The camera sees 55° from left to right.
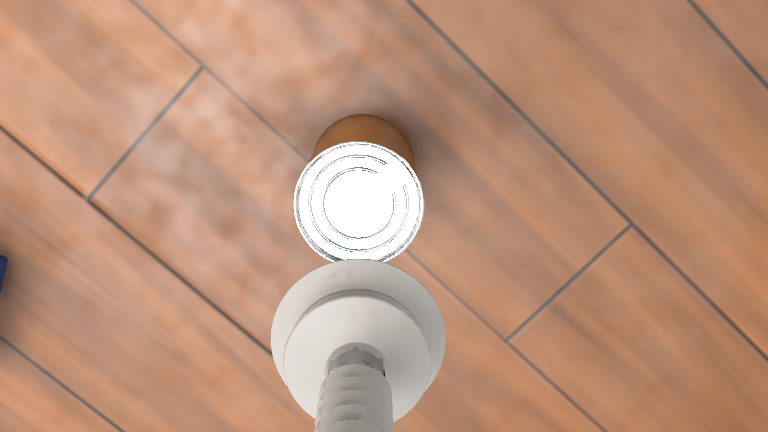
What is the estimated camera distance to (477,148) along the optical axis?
0.48m

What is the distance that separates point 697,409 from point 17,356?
48.8 cm

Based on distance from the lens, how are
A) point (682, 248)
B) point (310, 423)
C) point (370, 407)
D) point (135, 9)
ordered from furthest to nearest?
1. point (310, 423)
2. point (682, 248)
3. point (135, 9)
4. point (370, 407)

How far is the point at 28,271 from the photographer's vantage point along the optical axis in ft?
1.64

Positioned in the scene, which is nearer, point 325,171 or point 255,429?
point 325,171

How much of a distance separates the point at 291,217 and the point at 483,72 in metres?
0.16

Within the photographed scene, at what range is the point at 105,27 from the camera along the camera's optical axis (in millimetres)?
458

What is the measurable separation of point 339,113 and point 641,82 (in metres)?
0.20

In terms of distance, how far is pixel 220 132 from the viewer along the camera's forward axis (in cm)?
47.5

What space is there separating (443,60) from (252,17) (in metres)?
0.12

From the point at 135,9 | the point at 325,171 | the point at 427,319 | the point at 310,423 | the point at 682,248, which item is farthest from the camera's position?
the point at 310,423

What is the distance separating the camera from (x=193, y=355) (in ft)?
1.69

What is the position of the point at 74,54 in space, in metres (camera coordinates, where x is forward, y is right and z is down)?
(0.462, -0.196, -0.102)

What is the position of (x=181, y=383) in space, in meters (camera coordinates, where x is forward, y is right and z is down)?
(0.522, -0.145, 0.120)

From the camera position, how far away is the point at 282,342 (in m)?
0.18

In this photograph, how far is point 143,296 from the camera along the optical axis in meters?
0.51

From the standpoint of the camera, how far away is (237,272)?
0.50 metres

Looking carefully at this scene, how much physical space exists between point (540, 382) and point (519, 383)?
1.5cm

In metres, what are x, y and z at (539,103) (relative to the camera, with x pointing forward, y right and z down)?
(0.471, 0.100, -0.073)

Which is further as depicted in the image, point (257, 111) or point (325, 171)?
point (257, 111)

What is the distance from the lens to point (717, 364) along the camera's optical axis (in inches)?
20.49

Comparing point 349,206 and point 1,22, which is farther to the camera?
point 1,22
